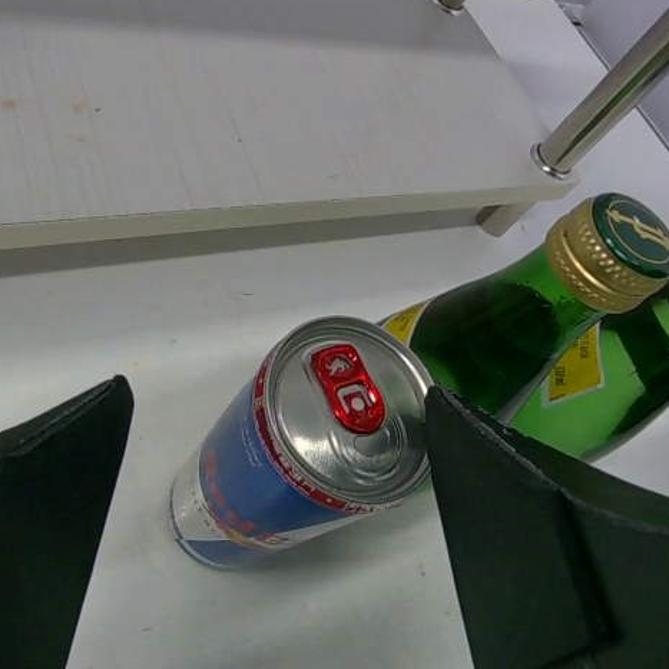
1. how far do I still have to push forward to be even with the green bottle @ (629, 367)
~3.8 centimeters
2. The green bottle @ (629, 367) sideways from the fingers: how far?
right by 12.6 centimeters
